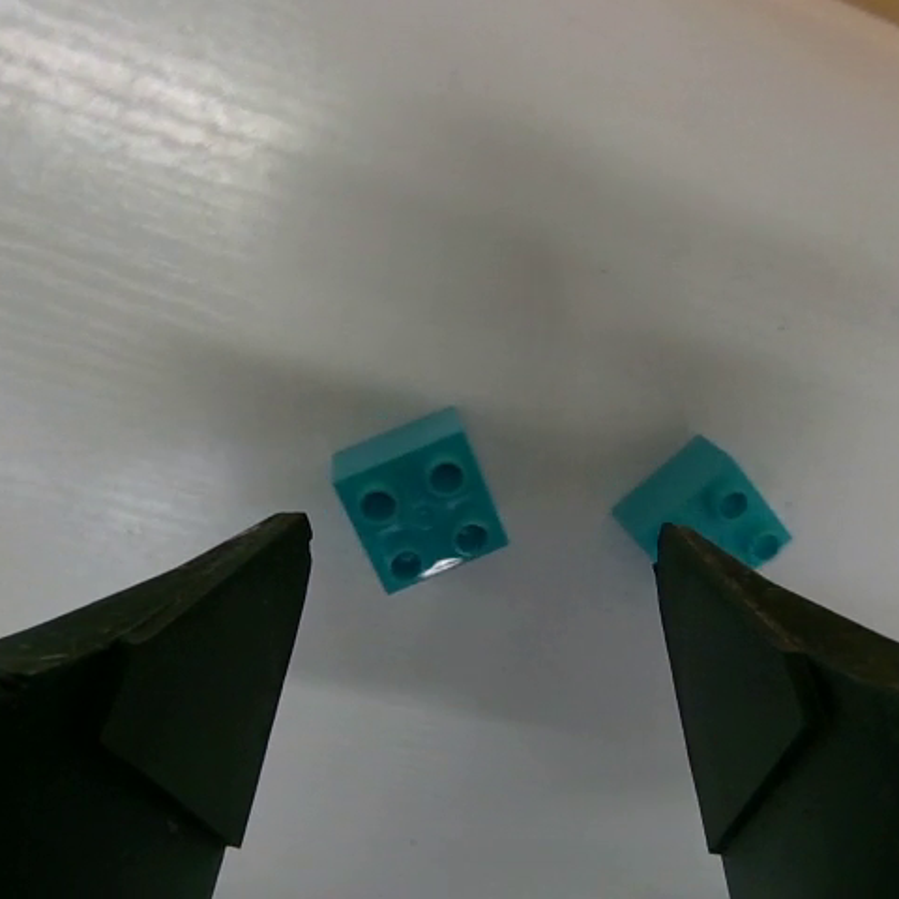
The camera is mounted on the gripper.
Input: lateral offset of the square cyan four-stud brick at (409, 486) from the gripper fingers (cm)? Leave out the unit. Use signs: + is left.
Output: +1.6
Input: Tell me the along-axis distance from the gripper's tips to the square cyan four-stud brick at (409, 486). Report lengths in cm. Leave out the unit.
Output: 1.6
